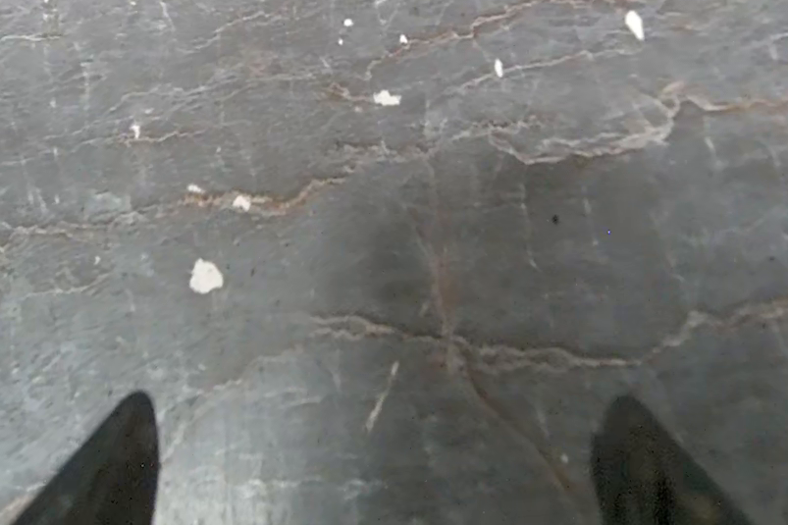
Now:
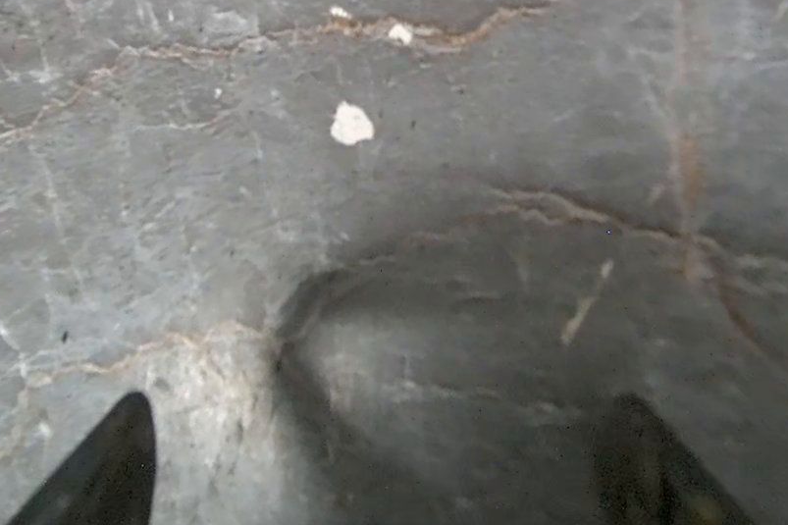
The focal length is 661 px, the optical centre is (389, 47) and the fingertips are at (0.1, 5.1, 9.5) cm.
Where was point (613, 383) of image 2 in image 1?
[403, 455]
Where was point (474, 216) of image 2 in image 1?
[300, 339]
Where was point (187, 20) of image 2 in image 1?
[71, 201]
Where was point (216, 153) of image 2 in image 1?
[95, 311]
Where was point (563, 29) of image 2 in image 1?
[357, 193]
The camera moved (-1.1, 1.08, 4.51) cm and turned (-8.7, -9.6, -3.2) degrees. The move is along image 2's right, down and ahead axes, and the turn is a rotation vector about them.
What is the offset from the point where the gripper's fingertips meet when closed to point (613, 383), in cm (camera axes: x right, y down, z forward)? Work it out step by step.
Match in image 1: (403, 455)
Lens distortion: small
Corrected for the turn = (403, 455) rotated by (8.7, 9.6, 3.2) degrees = (491, 335)
Parallax in x = 491 - 613 = -122 px
Pixels from centre = 491 - 389 = 102 px
Depth = (focal length · move right - pixels from centre · move ahead) / parallax = (661 · (-1.1) - 102 · 4.51) / (-122) = (-727.1 - 460.02) / (-122) = -1187.12 / (-122) = 9.7 cm
Right of the camera ≈ 3.3 cm
Down from the camera ≈ 4.6 cm
Offset = (right, down, depth) - fingertips = (3.3, 4.6, 9.7) - (0.1, 5.1, 9.5) = (3.2, -0.5, 0.2) cm
Between the fingers? maybe
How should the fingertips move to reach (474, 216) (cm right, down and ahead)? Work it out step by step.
Match in image 1: (300, 339)
Lens distortion: small
Corrected for the turn = (300, 339) rotated by (8.7, 9.6, 3.2) degrees = (401, 221)
Parallax in x = 401 - 474 = -73 px
Pixels from centre = 401 - 389 = 12 px
Depth = (focal length · move right - pixels from centre · move ahead) / parallax = (661 · (-1.1) - 12 · 4.51) / (-73) = (-727.1 - 54.12) / (-73) = -781.22 / (-73) = 10.7 cm
Right of the camera = (x - centre x) · depth / focal length = (474 - 389) · 10.7 / 661 = 1.4 cm
Down from the camera = (y - centre y) · depth / focal length = (216 - 47) · 10.7 / 661 = 2.7 cm
Offset = (right, down, depth) - fingertips = (1.4, 2.7, 10.7) - (0.1, 5.1, 9.5) = (1.3, -2.4, 1.2) cm
Between the fingers? no
